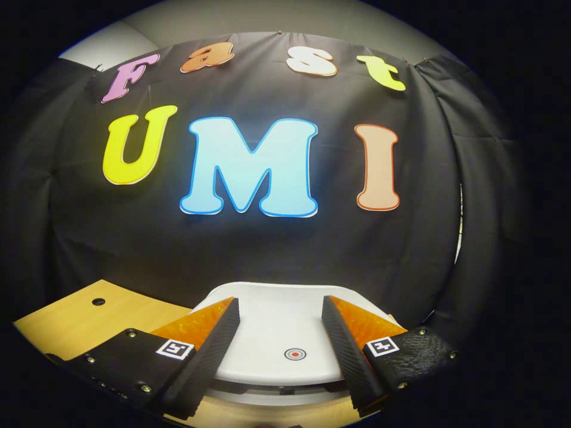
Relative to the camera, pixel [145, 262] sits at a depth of 45.0 cm.
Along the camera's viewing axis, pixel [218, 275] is 47.5 cm out.
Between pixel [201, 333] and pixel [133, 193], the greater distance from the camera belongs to pixel [133, 193].
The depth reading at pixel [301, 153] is 45.9 cm.
